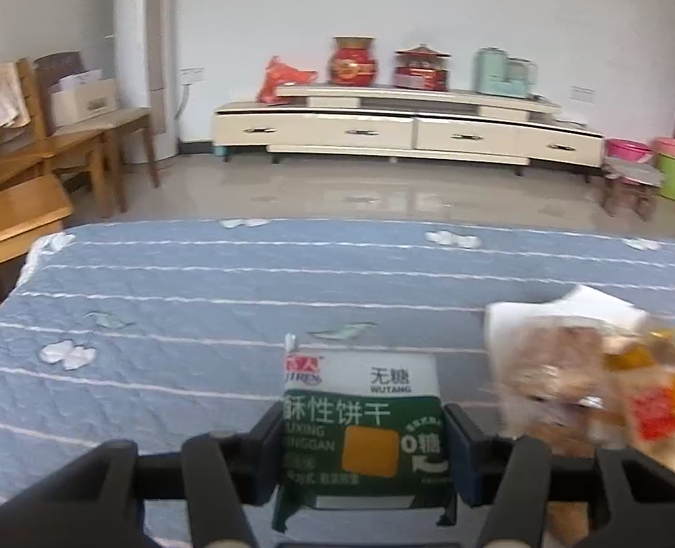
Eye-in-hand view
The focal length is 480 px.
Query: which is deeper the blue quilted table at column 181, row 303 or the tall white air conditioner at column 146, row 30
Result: tall white air conditioner
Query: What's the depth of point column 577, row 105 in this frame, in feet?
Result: 8.3
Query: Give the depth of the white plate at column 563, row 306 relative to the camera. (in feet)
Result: 1.3
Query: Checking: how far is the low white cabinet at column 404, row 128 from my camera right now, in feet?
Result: 8.3
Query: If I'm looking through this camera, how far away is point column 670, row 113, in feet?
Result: 8.1
